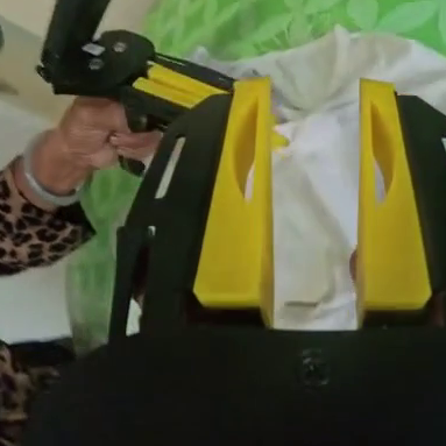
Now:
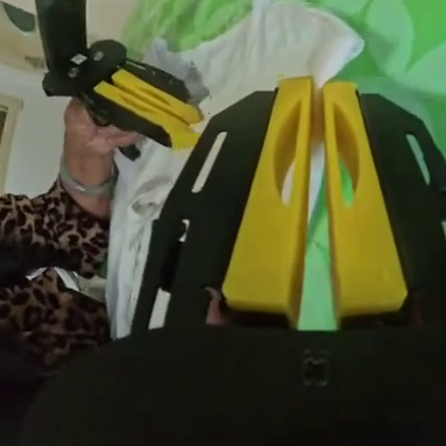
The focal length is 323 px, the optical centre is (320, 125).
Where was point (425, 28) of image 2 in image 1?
out of view
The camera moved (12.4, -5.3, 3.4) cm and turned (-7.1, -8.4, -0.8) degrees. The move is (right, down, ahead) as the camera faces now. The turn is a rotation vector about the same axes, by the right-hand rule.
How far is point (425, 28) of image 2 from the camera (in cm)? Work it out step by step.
Match in image 1: out of view, so can't triangulate
Depth by eye ≈ 19.9 cm
